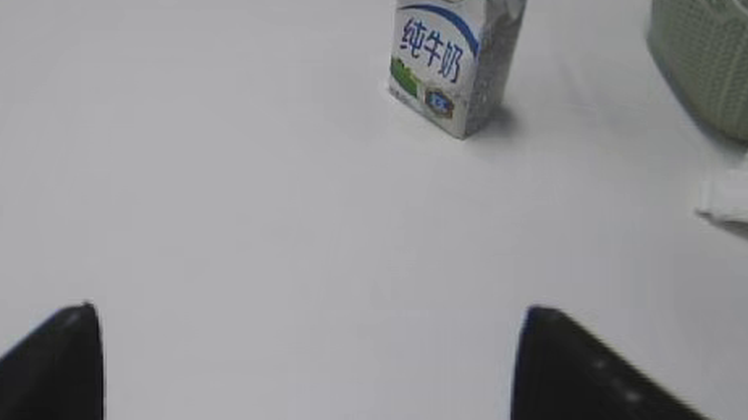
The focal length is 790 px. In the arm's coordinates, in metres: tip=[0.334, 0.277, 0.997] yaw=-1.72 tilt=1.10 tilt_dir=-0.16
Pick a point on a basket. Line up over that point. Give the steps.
Basket: pixel (726, 16)
Where the gripper would land: below the image
Offset right in the image ≈ 0.244 m
Offset up in the image ≈ 0.299 m
Image right, in the arm's axes = (cos(yaw), sin(yaw)) = (cos(-1.72), sin(-1.72)) = (-0.149, -0.989)
Image up, in the arm's axes = (-sin(yaw), cos(yaw)) = (0.989, -0.149)
Move = offset right × image right + offset up × image up = 0.244 × (-0.149, -0.989) + 0.299 × (0.989, -0.149) = (0.259, -0.286) m
Goal = tip + move = (0.334, 0.277) + (0.259, -0.286) = (0.593, -0.009) m
Length of the move = √(0.259² + (-0.286)²) = 0.386 m
Lined up to begin with (within 0.02 m)? 0.386 ≥ 0.02, so no
